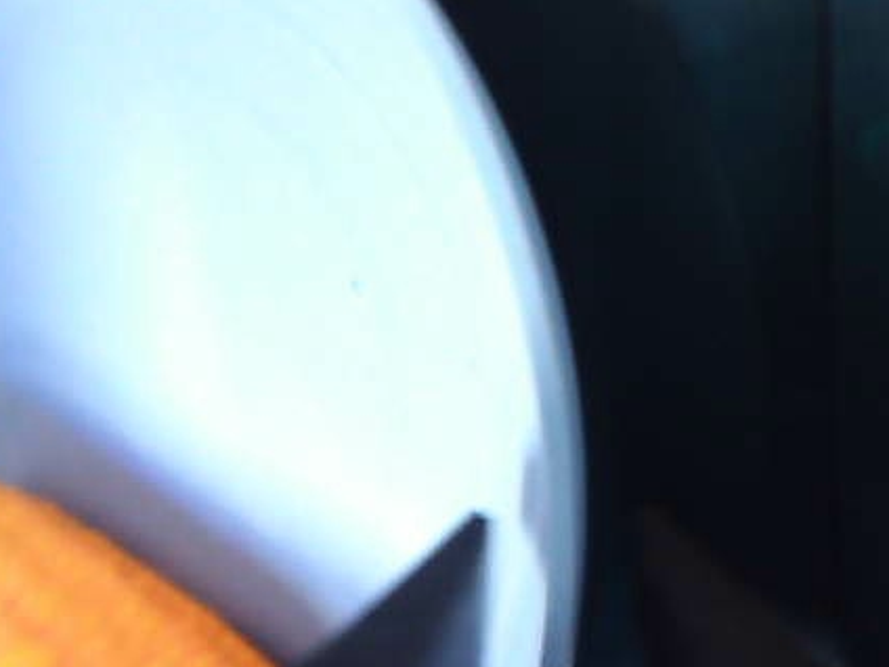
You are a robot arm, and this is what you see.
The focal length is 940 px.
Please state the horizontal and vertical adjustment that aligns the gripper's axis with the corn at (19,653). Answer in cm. 8.7 to the left, 3.4 down
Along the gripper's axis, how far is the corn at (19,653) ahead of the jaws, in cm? 1.8
